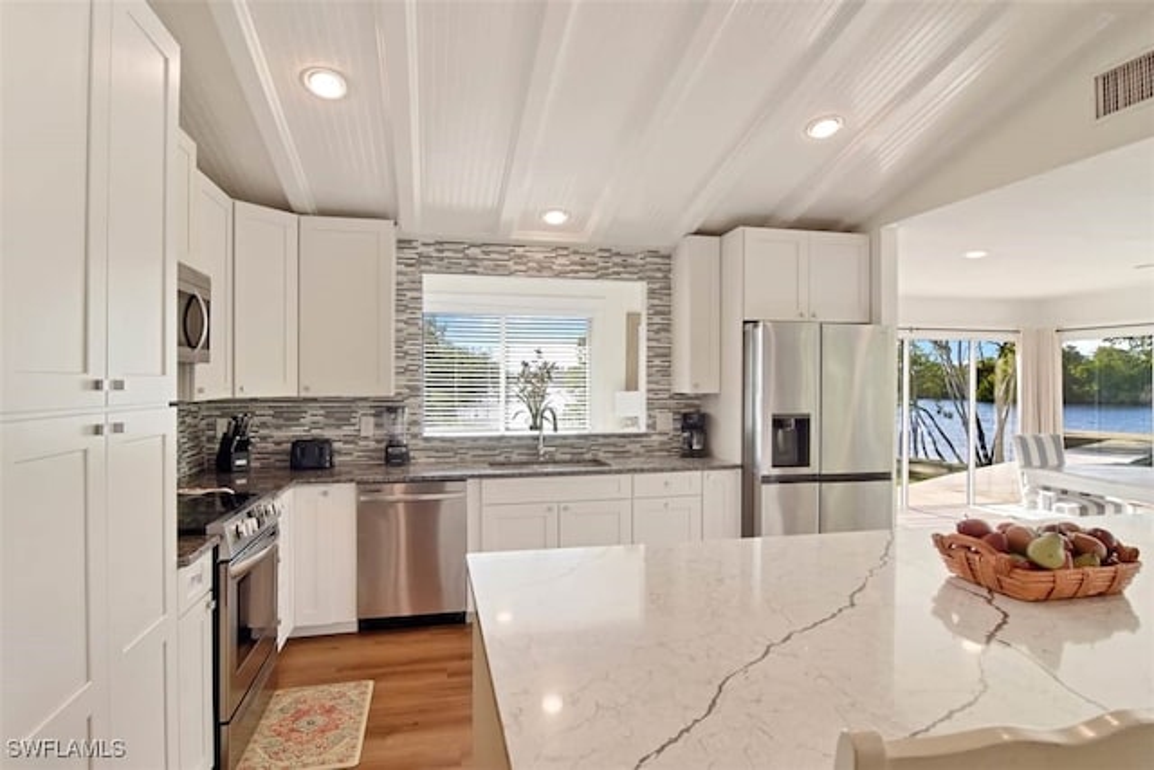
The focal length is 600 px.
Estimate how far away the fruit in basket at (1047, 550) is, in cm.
148.2
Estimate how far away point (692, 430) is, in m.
4.41
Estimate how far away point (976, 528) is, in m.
1.65
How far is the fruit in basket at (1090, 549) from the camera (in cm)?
153.1
